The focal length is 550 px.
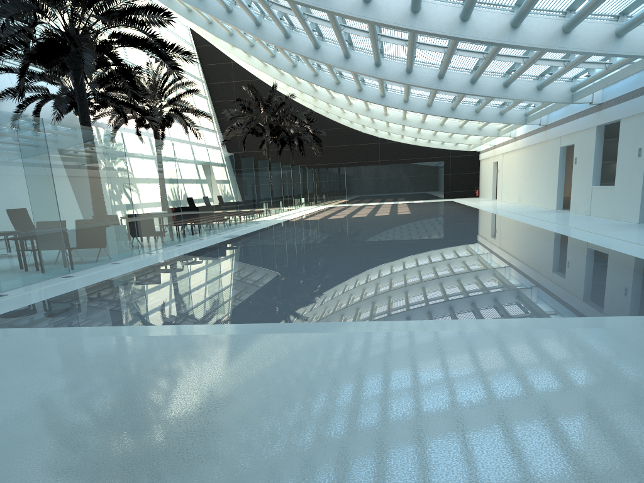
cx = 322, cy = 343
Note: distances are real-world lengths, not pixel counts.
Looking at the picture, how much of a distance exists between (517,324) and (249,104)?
27.9 meters

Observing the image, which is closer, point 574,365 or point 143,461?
point 143,461

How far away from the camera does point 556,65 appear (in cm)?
1328

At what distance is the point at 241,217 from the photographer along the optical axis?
69.0ft

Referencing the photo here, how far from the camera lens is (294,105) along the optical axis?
40371 millimetres

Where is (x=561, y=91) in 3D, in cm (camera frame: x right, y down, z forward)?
(698, -735, 1598)

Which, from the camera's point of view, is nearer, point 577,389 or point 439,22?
point 577,389

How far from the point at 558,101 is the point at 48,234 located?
1439 centimetres

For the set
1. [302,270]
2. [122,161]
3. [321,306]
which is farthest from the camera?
[122,161]

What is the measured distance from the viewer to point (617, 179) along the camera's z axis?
14926 millimetres

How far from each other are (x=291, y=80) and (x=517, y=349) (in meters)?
27.7

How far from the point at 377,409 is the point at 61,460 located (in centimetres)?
171

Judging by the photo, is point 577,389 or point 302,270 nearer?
point 577,389

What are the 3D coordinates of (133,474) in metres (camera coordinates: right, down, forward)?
(-0.90, 0.62, 2.61)

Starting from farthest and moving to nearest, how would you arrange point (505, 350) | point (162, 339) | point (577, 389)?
point (162, 339) → point (505, 350) → point (577, 389)

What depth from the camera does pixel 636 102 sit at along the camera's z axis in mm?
13584

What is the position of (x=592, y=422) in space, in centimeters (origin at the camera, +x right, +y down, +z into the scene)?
(143, 42, 289)

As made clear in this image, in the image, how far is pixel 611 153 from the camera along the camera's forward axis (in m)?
17.9

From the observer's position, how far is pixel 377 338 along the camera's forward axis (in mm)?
4691

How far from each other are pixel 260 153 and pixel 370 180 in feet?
28.8

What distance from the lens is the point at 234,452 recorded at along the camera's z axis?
277 centimetres

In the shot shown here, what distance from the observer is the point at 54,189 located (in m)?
9.57

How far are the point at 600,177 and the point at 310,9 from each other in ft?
35.6
